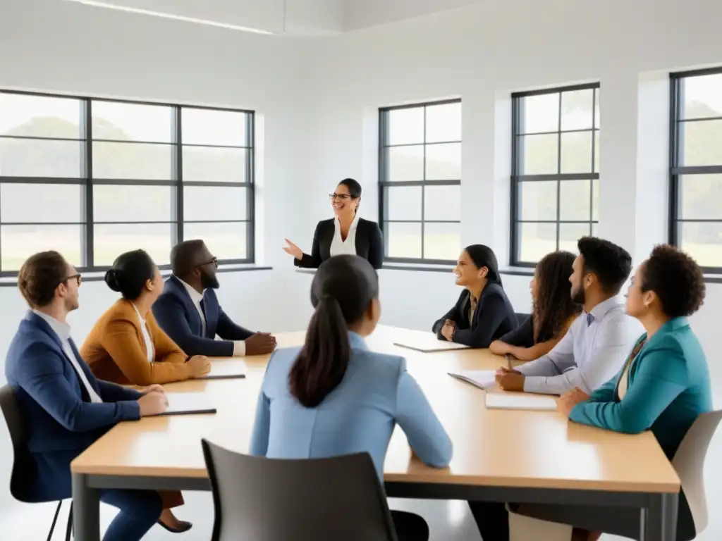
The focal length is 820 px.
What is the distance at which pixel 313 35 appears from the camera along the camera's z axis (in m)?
8.01

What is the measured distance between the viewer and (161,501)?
2631mm

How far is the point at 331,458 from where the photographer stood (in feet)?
5.71

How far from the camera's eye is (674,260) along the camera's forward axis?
2420mm

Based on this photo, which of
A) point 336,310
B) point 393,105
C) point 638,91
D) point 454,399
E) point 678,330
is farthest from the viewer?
point 393,105

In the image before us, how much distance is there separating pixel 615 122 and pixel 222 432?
4.89 m

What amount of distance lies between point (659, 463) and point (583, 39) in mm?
5089

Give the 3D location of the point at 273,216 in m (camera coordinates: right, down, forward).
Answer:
(-0.90, -0.55, 8.42)

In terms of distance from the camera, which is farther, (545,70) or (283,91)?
(283,91)

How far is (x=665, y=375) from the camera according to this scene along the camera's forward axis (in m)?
2.28

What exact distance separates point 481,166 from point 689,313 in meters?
5.02

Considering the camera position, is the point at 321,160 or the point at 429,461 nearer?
the point at 429,461

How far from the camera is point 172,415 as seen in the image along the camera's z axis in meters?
2.64

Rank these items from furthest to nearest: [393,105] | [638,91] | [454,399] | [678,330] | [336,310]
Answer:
1. [393,105]
2. [638,91]
3. [454,399]
4. [678,330]
5. [336,310]

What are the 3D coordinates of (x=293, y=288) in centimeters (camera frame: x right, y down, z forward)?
(-70, 19, 852)

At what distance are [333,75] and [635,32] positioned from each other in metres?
3.14

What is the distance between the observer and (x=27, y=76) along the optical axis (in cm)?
668

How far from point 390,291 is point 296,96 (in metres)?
2.26

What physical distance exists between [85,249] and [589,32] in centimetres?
465

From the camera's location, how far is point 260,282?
8.32 meters

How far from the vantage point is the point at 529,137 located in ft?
23.9

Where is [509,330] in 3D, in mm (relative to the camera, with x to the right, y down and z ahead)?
(736, 299, 4090)
